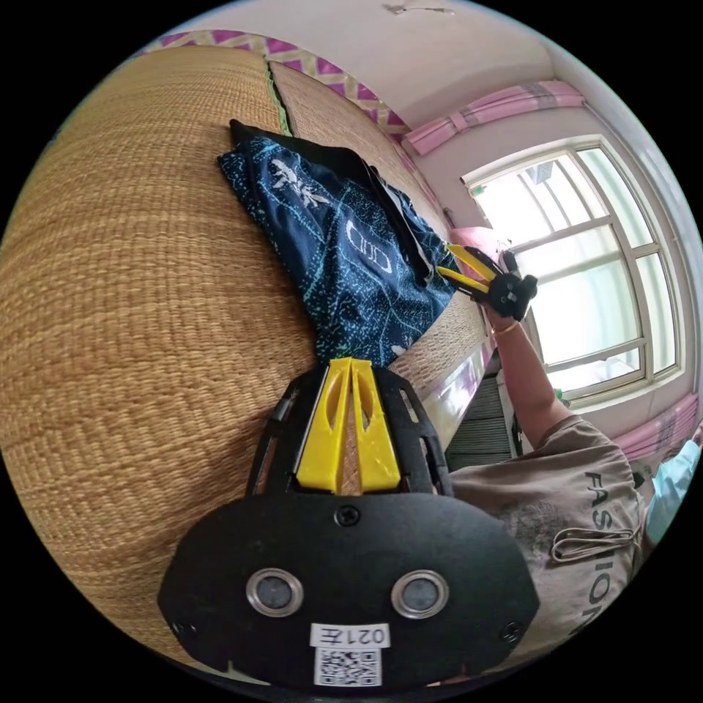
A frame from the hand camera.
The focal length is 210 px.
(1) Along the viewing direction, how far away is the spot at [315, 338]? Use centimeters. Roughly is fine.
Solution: roughly 18 centimeters
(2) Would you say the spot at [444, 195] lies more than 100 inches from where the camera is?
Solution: no
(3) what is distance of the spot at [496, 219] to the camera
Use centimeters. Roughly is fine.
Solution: roughly 131 centimeters
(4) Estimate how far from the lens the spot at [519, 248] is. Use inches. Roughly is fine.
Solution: roughly 50 inches
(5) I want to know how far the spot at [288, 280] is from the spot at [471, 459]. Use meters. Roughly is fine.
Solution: roughly 2.36 meters
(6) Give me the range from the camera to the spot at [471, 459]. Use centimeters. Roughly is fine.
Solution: roughly 179 centimeters
